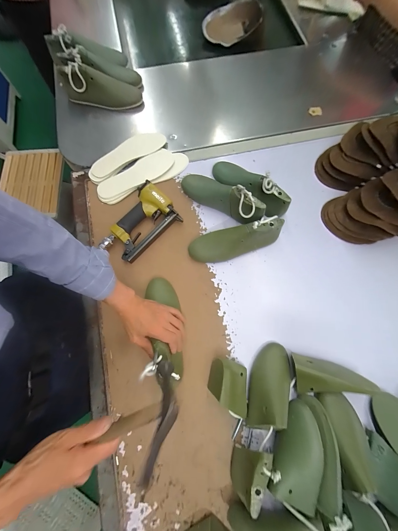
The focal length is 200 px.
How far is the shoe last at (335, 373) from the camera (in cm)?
41.9
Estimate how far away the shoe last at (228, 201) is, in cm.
53.8
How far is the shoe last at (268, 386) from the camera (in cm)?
41.2
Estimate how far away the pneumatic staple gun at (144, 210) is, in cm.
52.8
